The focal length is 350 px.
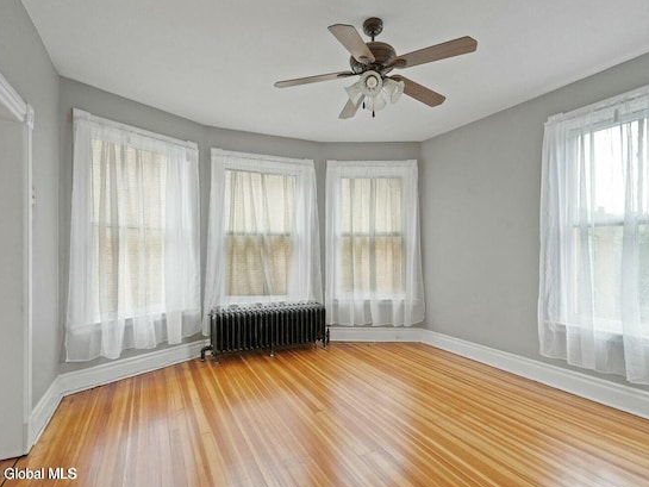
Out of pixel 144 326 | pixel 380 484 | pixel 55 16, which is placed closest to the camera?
pixel 380 484

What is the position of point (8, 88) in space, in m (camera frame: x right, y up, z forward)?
(-1.75, 0.86, 2.00)

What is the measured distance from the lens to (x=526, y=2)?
2.05 m

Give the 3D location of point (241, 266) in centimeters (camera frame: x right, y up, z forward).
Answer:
(-105, -29, 447)

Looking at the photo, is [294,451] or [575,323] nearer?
[294,451]

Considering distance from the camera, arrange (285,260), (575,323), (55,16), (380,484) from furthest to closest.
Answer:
(285,260)
(575,323)
(55,16)
(380,484)

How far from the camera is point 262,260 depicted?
4545 millimetres

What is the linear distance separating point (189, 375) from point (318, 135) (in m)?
3.23

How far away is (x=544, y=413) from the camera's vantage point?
8.81 ft

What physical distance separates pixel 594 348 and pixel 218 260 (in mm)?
3890

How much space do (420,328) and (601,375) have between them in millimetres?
2222

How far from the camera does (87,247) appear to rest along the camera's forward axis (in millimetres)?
3223

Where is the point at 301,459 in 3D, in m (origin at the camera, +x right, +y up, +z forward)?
(-0.13, -1.31, 2.13)

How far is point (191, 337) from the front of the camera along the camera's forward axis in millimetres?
4167

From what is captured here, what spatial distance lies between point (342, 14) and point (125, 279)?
3.01 meters

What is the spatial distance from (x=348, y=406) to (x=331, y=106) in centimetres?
288

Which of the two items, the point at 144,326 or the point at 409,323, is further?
the point at 409,323

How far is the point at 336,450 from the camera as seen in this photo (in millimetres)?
2214

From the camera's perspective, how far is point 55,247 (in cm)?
302

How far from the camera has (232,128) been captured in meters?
4.38

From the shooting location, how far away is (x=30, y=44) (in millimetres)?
2366

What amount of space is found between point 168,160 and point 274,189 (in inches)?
52.2

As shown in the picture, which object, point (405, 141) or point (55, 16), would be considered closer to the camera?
point (55, 16)
